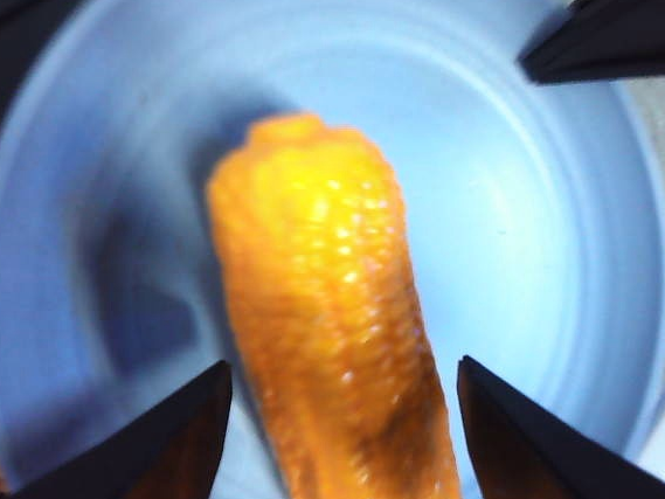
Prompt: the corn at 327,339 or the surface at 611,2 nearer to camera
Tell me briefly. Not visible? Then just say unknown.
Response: Looks like the corn at 327,339.

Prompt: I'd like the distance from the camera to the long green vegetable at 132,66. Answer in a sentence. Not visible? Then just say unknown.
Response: unknown

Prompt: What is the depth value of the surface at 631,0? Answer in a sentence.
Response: The depth is 0.159 m.

